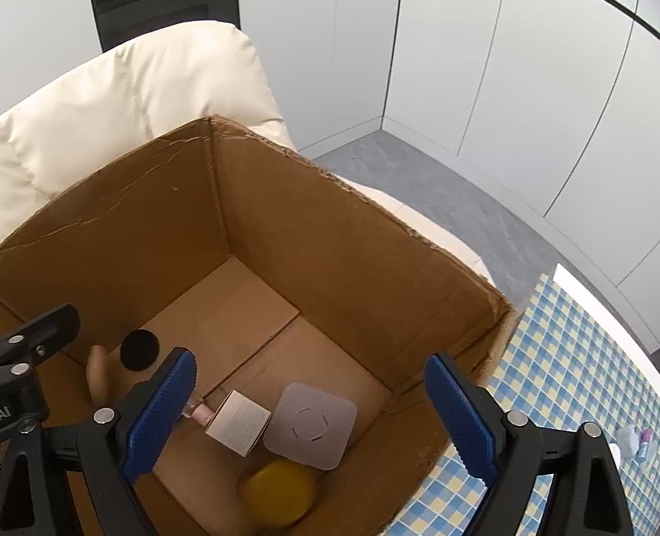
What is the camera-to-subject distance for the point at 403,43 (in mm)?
1022

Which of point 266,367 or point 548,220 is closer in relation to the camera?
point 266,367

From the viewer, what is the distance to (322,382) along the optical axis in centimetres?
32.4

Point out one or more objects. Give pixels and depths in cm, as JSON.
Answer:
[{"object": "cardboard box", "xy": [347, 234], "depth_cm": 22.1}]

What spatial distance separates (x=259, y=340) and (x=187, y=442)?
0.145 metres

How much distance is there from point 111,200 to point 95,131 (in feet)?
0.424

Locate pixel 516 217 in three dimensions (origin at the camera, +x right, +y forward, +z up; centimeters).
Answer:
(80.2, 113.1, 21.4)

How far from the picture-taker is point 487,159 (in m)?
1.098

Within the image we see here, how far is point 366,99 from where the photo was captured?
1206mm

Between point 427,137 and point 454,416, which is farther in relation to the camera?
point 427,137

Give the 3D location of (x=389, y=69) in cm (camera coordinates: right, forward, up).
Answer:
(28.4, 115.7, 89.3)

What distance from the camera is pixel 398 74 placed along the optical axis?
1155mm

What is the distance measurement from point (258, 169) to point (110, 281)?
19.3 cm

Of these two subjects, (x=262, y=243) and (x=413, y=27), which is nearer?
(x=262, y=243)

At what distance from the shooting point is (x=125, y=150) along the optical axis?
0.287m

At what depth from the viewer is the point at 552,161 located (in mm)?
872

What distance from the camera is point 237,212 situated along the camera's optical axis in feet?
1.041

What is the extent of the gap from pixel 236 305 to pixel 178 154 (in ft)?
0.641
